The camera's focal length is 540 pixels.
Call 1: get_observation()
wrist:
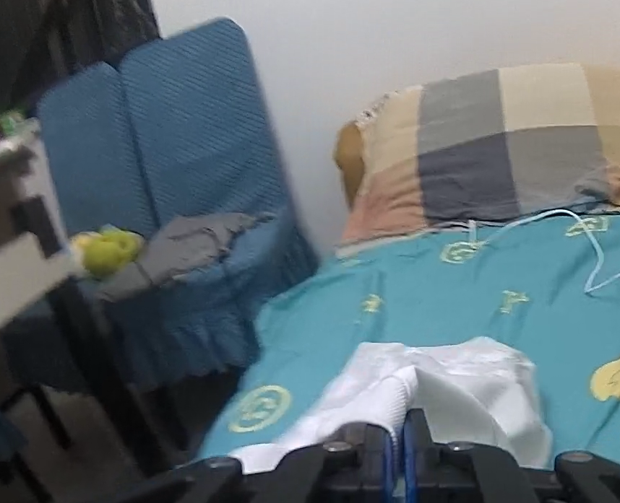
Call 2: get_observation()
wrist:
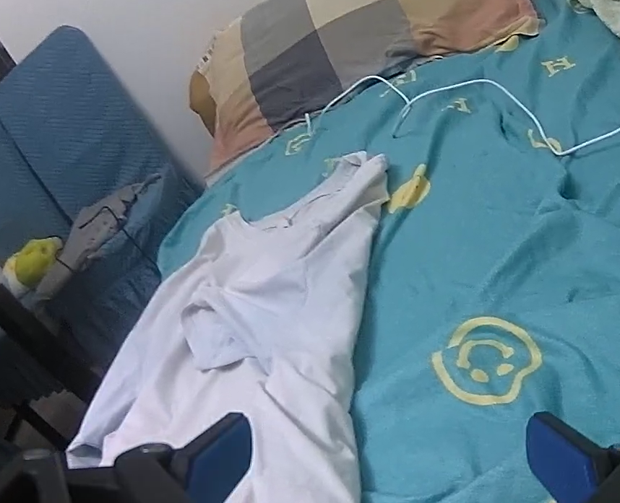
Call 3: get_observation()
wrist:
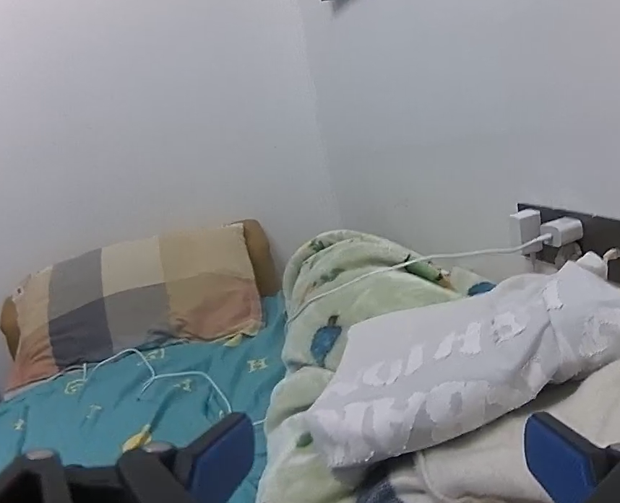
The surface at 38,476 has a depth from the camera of 0.077 m.
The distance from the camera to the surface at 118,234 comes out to 1.570 m.
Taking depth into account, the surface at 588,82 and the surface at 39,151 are 1.485 m apart.
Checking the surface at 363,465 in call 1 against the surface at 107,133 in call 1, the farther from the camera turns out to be the surface at 107,133 in call 1.
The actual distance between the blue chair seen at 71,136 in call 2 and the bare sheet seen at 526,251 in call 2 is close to 1.383 m.
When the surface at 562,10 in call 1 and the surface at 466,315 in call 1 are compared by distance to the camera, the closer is the surface at 466,315 in call 1.
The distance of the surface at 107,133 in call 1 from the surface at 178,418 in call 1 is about 0.775 m.
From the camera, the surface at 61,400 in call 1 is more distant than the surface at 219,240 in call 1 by 0.463 m.
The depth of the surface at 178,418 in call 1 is 1.267 m.
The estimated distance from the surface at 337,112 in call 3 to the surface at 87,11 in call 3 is 0.867 m.
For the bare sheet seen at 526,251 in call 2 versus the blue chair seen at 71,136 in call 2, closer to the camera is the bare sheet.
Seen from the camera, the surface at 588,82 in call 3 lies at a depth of 0.643 m.
